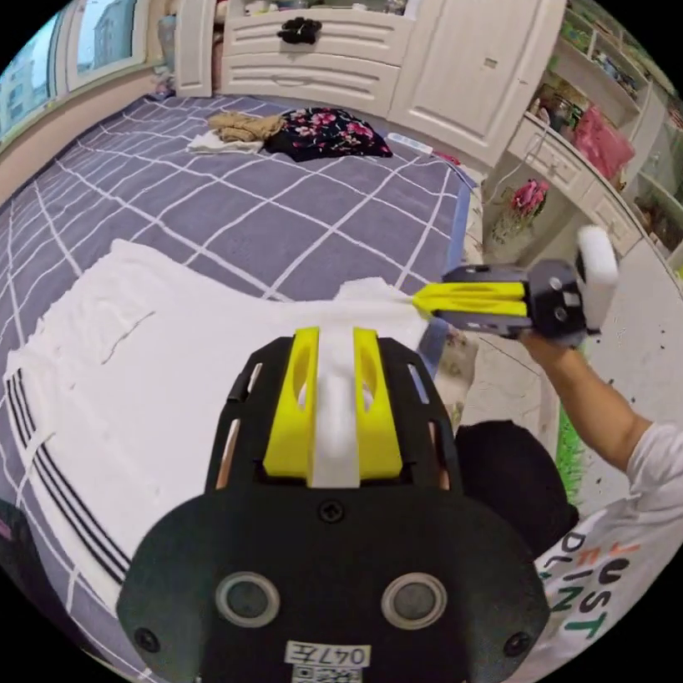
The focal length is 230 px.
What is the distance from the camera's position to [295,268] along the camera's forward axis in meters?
0.312

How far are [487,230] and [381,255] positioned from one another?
1.319 meters

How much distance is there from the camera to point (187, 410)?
0.198 m

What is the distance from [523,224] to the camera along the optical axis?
0.706m

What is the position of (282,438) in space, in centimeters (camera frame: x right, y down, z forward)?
(-1.8, 3.1, 7.0)

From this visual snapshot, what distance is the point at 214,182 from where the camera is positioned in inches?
14.66

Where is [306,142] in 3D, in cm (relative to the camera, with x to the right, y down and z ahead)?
(-8.7, -50.3, 46.2)

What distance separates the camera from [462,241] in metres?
0.432

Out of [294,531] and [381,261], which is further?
[381,261]

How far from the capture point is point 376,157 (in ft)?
1.792

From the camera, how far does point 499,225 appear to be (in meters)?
1.104

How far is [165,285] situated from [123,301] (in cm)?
6.5

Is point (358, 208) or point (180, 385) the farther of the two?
point (358, 208)

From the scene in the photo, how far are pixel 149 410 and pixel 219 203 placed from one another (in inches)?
14.17

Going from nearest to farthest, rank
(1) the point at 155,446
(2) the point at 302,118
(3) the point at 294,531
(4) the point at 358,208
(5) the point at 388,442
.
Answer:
(3) the point at 294,531 → (5) the point at 388,442 → (1) the point at 155,446 → (4) the point at 358,208 → (2) the point at 302,118

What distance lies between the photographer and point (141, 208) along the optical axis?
0.310 metres

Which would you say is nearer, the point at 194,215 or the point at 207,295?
the point at 207,295

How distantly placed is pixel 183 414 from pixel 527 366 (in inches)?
55.87

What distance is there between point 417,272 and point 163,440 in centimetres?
40.3

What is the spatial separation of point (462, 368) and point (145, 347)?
1.327 ft

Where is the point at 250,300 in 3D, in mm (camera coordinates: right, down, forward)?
(-110, -49, 269)

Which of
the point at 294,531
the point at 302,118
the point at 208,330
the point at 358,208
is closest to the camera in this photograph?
the point at 294,531

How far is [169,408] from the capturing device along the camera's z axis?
0.633ft
